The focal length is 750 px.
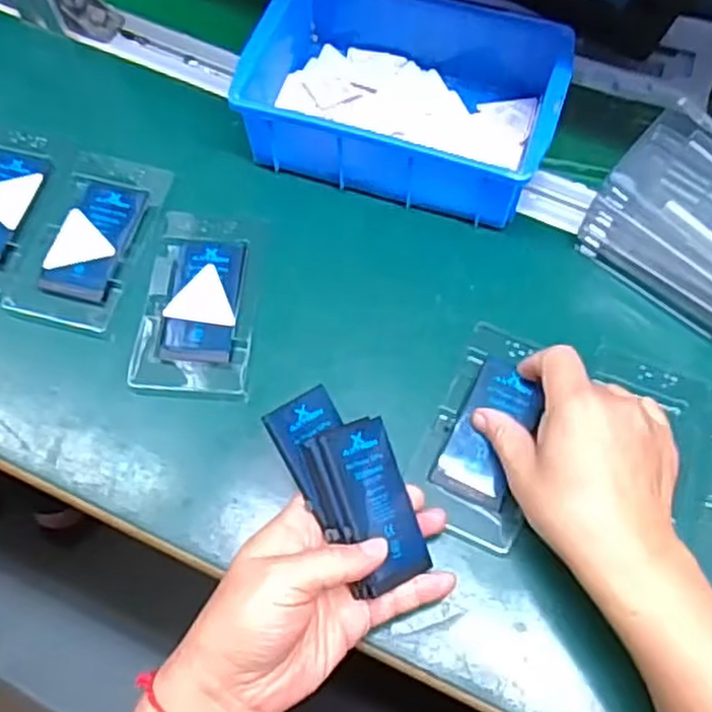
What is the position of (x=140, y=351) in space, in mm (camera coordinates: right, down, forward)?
(-133, -3, 466)

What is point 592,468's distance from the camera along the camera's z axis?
0.35 meters

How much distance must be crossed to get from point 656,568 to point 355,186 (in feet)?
1.00

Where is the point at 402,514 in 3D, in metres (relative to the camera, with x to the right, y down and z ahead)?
(0.025, 0.084, 0.393)

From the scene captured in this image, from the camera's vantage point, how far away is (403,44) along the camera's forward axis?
54.3 centimetres

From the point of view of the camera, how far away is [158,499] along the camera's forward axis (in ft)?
1.43

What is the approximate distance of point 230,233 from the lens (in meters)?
0.50

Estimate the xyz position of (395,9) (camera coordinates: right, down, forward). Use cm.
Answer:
(2.8, -24.4, 53.2)

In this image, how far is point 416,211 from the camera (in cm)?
50.8

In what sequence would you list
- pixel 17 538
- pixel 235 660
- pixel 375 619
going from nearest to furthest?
pixel 235 660 → pixel 375 619 → pixel 17 538

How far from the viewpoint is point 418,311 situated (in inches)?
18.81

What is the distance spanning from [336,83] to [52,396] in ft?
0.92

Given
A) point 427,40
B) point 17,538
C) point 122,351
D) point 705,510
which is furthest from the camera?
point 17,538

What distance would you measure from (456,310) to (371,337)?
0.06m

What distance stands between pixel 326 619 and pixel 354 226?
257 mm

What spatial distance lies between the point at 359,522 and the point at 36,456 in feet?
0.67

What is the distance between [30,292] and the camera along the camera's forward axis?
0.48 metres

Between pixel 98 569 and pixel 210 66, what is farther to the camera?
pixel 98 569

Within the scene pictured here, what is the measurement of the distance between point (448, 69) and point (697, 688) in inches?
16.65

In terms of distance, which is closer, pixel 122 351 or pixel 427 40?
pixel 122 351

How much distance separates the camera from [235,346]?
18.53 inches

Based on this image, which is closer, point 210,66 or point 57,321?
point 57,321

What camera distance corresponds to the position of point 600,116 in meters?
0.56
